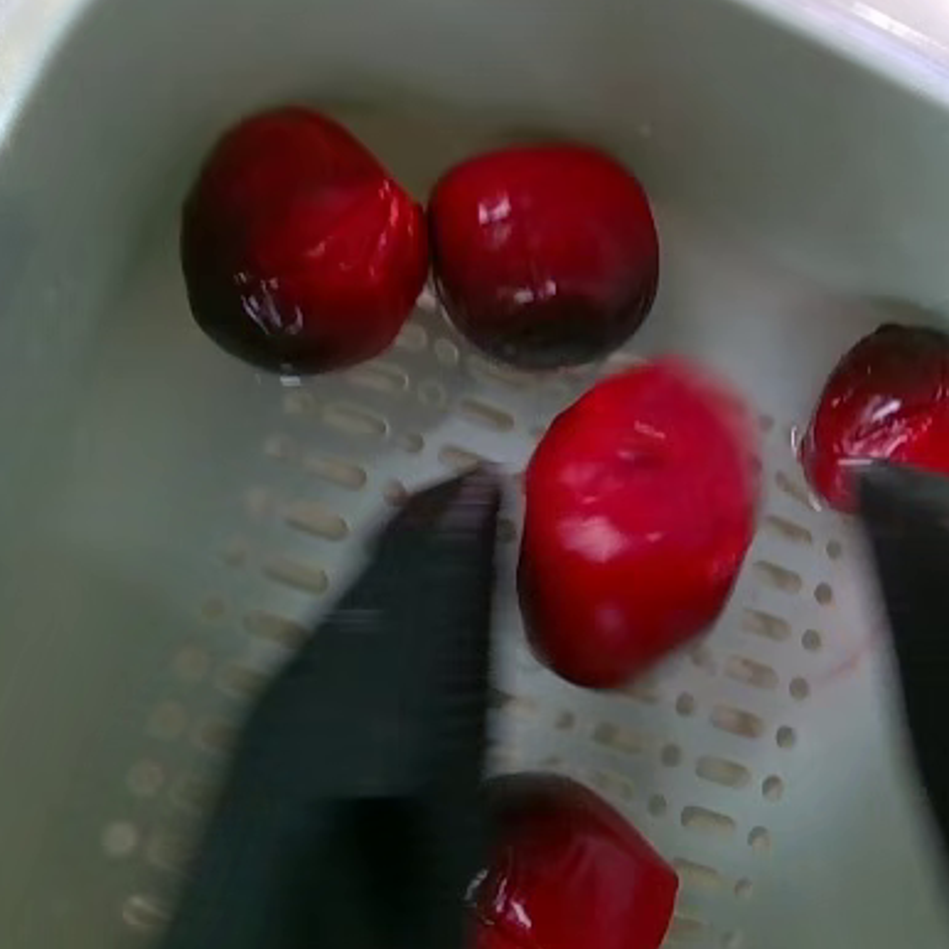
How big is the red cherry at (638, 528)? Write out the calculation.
Real size ≈ 3.4 cm
Edge pixels: (625, 682), (652, 364)
Size in pixels = √((652 − 625)² + (682 − 364)²) = 319 px
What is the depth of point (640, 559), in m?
0.090
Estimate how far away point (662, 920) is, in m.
0.116
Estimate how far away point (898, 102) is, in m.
0.101
